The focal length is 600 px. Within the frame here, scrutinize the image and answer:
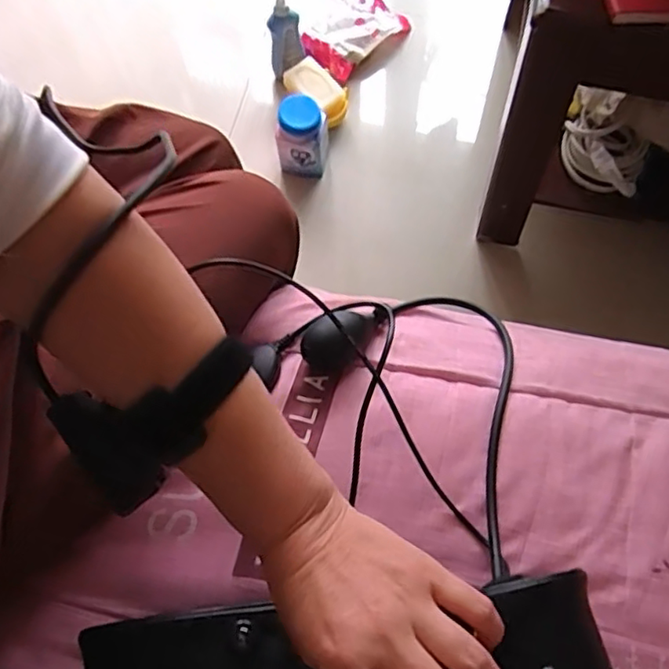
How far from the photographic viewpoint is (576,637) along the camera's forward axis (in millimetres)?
332

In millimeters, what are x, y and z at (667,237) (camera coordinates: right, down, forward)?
(570, -161, 1039)

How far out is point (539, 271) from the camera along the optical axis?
1.166 metres

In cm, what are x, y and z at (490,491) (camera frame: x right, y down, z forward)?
(12.2, 12.2, 45.1)

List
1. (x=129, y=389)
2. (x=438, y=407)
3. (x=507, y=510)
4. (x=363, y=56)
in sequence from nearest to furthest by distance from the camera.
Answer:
1. (x=129, y=389)
2. (x=507, y=510)
3. (x=438, y=407)
4. (x=363, y=56)

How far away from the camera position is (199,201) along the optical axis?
1.739 feet

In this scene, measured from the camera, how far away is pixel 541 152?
96.6 centimetres

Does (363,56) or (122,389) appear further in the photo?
(363,56)

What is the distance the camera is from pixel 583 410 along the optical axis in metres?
0.492

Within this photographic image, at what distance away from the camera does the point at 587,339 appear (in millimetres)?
579

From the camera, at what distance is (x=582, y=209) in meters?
1.053

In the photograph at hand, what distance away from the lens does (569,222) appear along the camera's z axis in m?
1.069

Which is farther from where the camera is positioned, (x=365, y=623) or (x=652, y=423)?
(x=652, y=423)

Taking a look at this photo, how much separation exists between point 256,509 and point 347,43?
1237 mm

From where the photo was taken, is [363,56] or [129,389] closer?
[129,389]

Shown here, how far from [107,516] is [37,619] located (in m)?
0.089

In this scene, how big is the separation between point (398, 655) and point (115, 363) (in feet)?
0.638

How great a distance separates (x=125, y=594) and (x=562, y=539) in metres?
0.332

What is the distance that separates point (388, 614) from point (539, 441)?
0.807 ft

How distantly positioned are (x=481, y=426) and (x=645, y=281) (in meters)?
0.791

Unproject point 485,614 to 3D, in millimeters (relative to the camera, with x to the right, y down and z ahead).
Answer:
(75, 139, 281)

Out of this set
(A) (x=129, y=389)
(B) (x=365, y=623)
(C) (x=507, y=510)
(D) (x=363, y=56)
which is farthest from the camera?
(D) (x=363, y=56)

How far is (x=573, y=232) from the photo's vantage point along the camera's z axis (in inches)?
42.71
